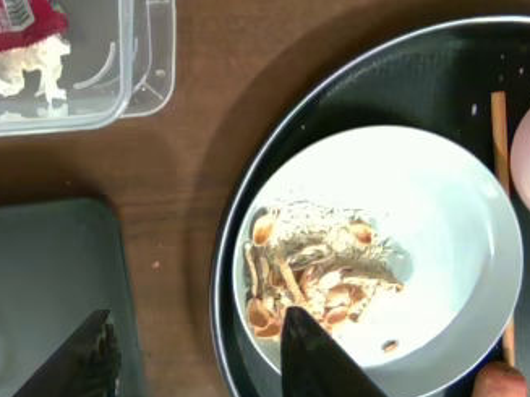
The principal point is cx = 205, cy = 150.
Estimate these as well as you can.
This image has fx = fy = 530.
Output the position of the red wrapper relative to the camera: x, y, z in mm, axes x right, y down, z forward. (-108, -76, 303)
